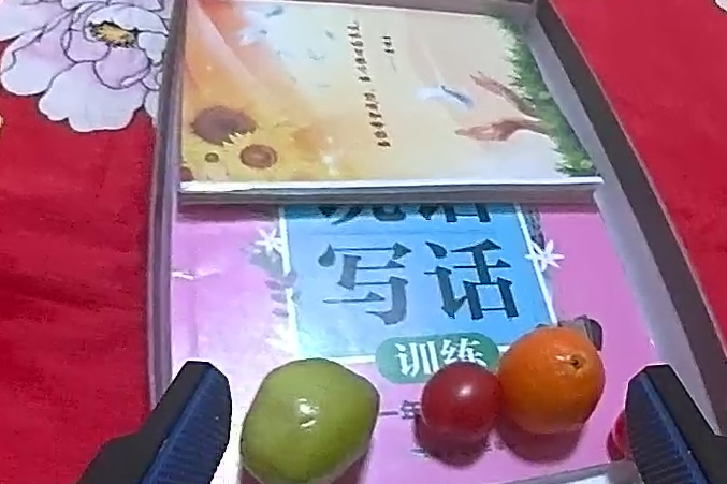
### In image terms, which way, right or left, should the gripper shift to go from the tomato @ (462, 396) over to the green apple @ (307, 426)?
left

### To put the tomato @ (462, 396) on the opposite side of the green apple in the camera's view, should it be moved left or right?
left

